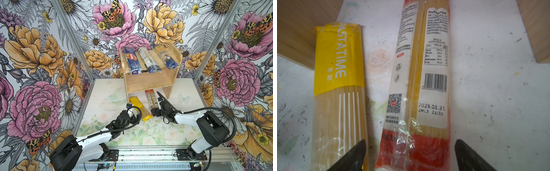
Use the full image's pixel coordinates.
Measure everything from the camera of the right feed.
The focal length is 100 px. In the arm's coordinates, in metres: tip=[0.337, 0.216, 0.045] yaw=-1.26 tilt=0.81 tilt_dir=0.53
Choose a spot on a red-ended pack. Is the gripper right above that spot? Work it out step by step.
Red-ended pack: at (418, 88)
Where the gripper would land: (411, 144)
Error right in the picture ≈ 0.010 m
Error up in the picture ≈ 0.055 m
Picture right, in the arm's axes = (cos(yaw), sin(yaw)) = (cos(-1.26), sin(-1.26)) = (0.306, -0.952)
Picture up, in the arm's axes = (-sin(yaw), cos(yaw)) = (0.952, 0.306)
Move = error right × picture right + error up × picture up = 0.010 × (0.306, -0.952) + 0.055 × (0.952, 0.306) = (0.055, 0.007) m
Goal = tip + move = (0.337, 0.216) + (0.055, 0.007) = (0.392, 0.223) m
Distance to move = √(0.055² + 0.007²) = 0.055 m
Lined up (within 0.02 m)? 0.055 ≥ 0.02, so no
